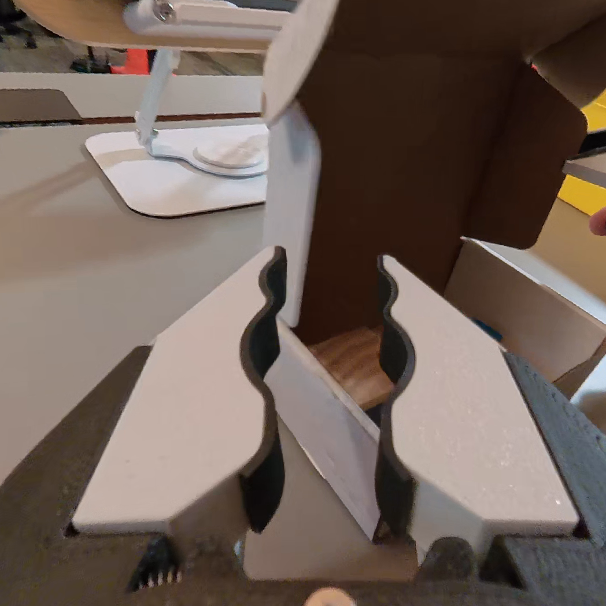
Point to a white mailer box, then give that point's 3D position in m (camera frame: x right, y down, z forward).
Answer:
[522, 311], at (0.123, 0.004, 0.247)

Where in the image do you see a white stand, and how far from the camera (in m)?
(173, 178), 0.411 m

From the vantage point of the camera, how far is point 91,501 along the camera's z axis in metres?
0.068

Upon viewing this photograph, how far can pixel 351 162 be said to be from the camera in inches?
7.42

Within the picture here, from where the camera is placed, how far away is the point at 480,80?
198 mm

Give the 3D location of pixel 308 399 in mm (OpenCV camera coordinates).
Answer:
(4, 40, 197)

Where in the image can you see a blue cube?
(485, 326)

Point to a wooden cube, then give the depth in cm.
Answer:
(351, 365), 20.6 cm

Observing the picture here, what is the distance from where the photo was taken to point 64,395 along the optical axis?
22.9 cm

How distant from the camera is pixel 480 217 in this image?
0.812 ft

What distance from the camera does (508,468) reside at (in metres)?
0.068

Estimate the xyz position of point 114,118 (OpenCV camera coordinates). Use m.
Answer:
(-0.194, -0.197, 0.514)

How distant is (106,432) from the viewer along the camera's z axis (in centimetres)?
7.9

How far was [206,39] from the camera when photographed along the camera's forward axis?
29.5 cm
